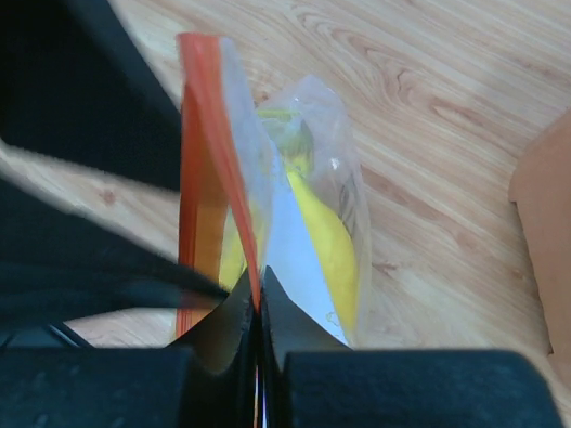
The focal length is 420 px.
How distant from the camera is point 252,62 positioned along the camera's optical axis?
415 mm

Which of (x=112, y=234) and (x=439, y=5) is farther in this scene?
(x=439, y=5)

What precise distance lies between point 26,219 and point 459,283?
0.358 meters

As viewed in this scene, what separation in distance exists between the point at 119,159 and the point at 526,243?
35.8 cm

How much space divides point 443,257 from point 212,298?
0.982 feet

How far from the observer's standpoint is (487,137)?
15.39 inches

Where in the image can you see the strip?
(204, 161)

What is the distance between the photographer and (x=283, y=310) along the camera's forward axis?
104mm

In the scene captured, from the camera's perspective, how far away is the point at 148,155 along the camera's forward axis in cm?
11.9

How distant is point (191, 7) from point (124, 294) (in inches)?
16.13

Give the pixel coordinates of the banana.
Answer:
(331, 243)

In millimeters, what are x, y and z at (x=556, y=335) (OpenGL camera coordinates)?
(201, -90, -318)

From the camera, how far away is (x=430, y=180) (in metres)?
0.383

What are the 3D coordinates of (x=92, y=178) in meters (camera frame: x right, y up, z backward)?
(-0.185, 0.034, -0.393)

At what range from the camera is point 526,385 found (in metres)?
0.033

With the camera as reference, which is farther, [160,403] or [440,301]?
[440,301]

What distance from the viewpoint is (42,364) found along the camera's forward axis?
32 mm

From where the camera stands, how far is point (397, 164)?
388mm

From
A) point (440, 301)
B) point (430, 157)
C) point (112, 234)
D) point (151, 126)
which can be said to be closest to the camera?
point (112, 234)
